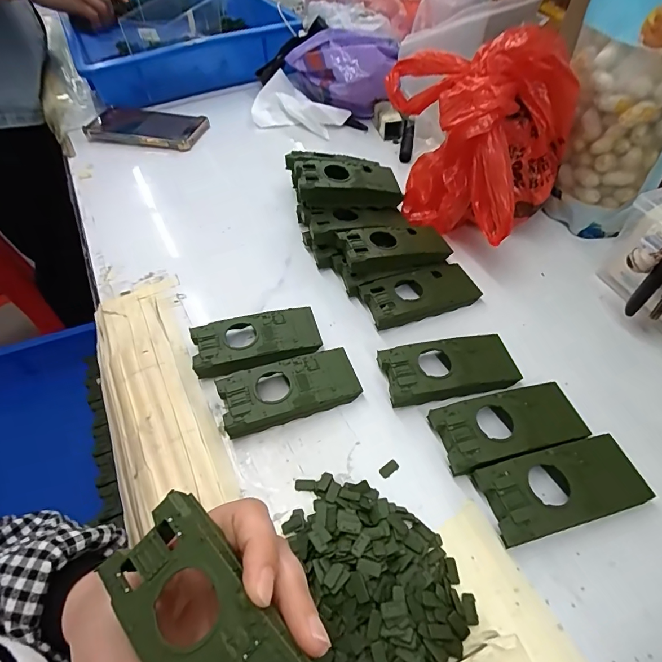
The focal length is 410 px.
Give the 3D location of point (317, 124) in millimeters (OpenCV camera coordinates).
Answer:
(-19, -301, 591)

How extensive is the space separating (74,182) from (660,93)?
2.084 ft

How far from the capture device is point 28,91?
0.693m

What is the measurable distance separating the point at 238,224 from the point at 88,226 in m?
0.171

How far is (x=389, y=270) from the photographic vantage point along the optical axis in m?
0.377

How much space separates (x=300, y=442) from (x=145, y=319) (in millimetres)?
195

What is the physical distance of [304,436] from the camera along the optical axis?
30.4 centimetres

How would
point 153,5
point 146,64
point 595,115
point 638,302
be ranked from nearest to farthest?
point 638,302
point 595,115
point 146,64
point 153,5

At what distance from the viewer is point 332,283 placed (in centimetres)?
40.5

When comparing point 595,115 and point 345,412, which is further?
point 595,115

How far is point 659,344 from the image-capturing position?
344 mm

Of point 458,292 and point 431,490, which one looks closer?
point 431,490

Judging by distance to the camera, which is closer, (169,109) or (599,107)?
(599,107)

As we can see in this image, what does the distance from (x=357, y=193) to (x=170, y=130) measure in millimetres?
361

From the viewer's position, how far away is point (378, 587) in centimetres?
23.1

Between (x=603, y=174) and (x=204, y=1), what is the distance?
0.752 m

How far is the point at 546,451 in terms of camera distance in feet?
0.893

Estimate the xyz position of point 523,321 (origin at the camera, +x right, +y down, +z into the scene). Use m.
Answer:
(0.172, -0.008, 0.363)

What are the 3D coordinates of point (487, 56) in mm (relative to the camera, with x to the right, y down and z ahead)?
(127, -222, 329)

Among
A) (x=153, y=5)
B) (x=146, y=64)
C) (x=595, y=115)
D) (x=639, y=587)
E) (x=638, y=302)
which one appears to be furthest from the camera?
(x=153, y=5)

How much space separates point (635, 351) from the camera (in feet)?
1.114

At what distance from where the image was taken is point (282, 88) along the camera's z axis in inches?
25.18

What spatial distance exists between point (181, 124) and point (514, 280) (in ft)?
1.705
